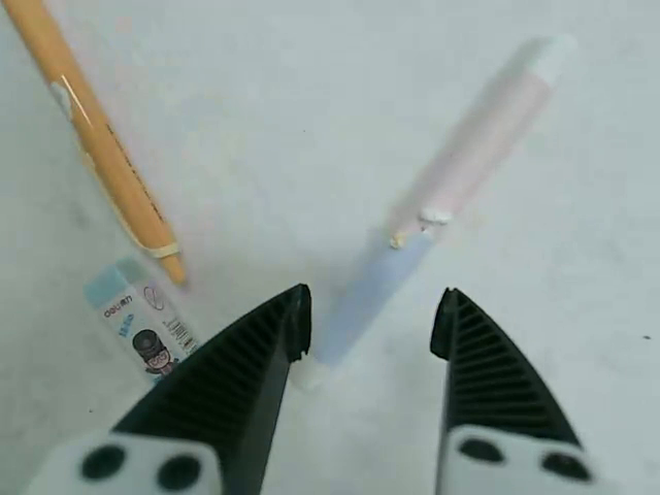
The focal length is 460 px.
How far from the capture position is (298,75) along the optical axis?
0.539ft

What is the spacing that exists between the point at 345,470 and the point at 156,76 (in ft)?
0.554

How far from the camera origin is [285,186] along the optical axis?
0.560 ft

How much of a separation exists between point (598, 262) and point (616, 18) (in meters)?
0.084

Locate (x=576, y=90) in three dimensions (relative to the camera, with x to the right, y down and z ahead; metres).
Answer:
(0.081, -0.055, 0.162)

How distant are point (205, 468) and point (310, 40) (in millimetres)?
140

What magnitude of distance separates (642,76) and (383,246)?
10.6 cm

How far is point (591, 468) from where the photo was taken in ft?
0.234

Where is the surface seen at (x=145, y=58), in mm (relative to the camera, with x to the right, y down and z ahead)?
(-70, -68, 166)

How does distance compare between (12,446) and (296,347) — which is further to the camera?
(12,446)

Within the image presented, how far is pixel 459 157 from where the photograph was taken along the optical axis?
0.163 m

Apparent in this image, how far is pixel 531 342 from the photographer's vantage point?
173 mm

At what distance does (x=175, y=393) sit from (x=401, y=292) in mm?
100

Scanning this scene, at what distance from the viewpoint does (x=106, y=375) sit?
18.6cm

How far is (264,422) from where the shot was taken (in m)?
0.100

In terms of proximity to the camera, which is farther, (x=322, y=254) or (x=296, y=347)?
(x=322, y=254)

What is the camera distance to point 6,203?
0.578 ft

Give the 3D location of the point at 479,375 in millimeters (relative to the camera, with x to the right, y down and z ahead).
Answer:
(28, 26, 96)

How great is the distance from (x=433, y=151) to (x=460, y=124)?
1.3 centimetres

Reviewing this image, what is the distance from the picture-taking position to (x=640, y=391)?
17.4 cm
